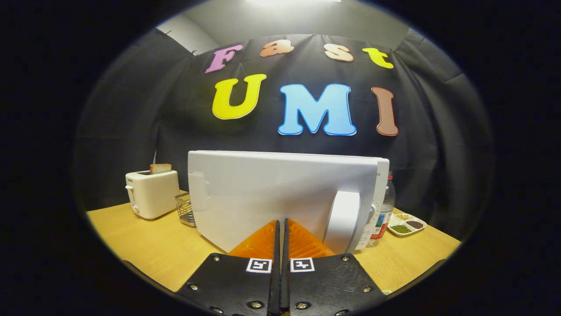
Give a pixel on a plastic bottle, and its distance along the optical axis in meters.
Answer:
(385, 206), 0.236 meters

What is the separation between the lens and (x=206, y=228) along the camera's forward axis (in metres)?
0.24

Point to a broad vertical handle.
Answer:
[342, 219]

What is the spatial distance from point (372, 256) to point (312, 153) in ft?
1.61

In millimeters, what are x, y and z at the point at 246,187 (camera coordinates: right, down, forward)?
(-46, 33, 169)

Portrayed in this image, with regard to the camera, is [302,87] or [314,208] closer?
[314,208]

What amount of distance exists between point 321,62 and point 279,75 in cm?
25.2

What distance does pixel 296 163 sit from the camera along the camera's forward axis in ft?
0.46

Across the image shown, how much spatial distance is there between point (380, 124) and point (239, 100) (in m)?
0.70

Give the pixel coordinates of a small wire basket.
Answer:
[185, 208]

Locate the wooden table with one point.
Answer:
(144, 245)

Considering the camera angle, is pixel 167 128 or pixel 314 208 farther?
pixel 167 128

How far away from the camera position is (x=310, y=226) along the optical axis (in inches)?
5.29

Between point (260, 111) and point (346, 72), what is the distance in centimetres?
51.6

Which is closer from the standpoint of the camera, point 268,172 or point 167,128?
point 268,172

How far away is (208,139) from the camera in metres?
0.65

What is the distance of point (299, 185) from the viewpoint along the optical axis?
0.14 metres

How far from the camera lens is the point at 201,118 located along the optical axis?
0.65m

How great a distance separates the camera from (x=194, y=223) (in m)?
0.32

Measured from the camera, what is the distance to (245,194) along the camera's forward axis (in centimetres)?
17.0

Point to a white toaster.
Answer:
(152, 193)

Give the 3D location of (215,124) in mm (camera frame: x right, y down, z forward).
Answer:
(-347, -225, 644)
